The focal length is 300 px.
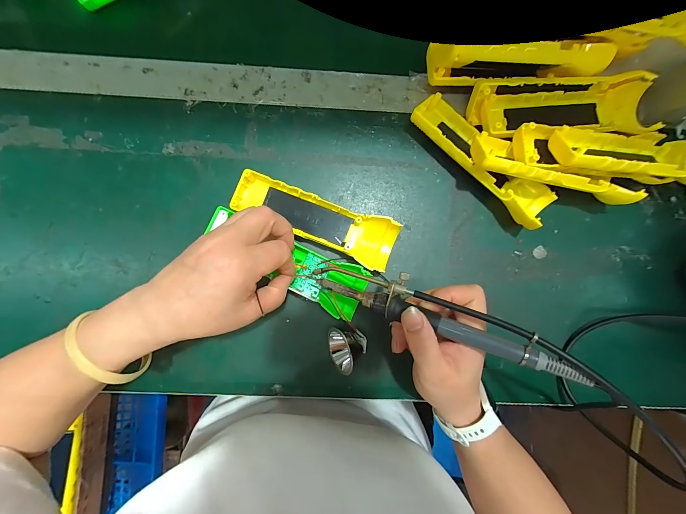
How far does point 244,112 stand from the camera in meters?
0.31

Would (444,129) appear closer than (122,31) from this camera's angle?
Yes

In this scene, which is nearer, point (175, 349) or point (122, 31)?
point (175, 349)

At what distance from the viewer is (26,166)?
0.30m

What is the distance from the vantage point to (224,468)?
197 mm

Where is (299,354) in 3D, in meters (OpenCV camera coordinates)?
(-0.044, 0.099, 0.300)

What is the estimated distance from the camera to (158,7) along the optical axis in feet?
1.15

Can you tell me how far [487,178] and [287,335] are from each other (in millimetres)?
252

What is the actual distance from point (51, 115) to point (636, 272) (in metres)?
0.63

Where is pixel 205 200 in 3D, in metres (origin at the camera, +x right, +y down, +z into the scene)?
(-0.141, -0.058, 0.303)

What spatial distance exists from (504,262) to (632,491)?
0.55 m

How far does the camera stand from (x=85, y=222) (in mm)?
298

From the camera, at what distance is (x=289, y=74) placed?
31.3cm

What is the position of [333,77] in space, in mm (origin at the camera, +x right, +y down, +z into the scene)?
(-10, -190, 314)

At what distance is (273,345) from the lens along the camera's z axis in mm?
299

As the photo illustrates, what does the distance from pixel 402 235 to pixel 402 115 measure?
12.8 cm

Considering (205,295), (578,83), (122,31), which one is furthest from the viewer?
(122,31)

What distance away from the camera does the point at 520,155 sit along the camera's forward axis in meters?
0.28

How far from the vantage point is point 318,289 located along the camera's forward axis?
277 mm

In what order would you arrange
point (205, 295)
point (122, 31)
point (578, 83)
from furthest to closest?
1. point (122, 31)
2. point (578, 83)
3. point (205, 295)

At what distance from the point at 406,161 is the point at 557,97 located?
6.35 inches

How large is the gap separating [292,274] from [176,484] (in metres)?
0.16
